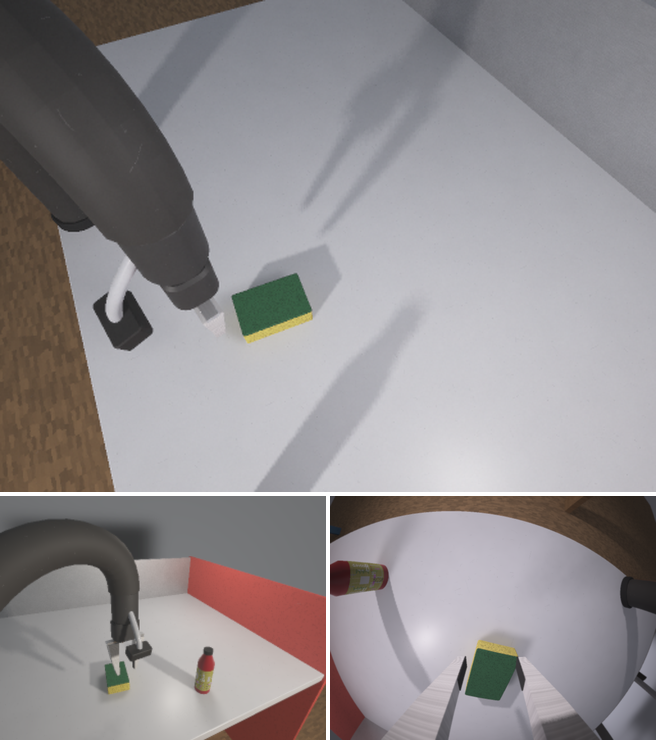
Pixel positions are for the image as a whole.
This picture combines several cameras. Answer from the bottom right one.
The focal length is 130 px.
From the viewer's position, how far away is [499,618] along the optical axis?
21.5 centimetres

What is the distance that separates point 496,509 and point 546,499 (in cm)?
54.3

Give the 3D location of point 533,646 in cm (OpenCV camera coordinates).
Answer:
(7.6, 5.5, 23.2)

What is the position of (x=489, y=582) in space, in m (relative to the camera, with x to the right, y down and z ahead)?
(-0.005, -0.057, 0.200)

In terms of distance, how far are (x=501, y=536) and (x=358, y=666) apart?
1.800 feet

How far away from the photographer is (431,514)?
0.161 meters

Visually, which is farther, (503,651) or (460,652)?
(460,652)

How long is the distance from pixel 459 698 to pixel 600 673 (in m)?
0.420

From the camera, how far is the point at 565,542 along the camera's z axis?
18.5 cm

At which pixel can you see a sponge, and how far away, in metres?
(490,670), 0.196 metres

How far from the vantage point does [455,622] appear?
0.213 meters

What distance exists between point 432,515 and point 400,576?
0.131 meters

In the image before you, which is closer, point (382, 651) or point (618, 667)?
point (382, 651)

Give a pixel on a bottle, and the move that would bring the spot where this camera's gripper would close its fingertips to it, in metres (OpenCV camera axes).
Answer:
[361,579], offset (-0.201, -0.101, 0.002)

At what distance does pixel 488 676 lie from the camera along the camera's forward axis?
7.85 inches

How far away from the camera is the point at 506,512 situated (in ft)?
2.719

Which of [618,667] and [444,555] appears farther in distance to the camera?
[618,667]

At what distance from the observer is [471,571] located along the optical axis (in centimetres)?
19.4

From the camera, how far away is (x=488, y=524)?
17.4 centimetres
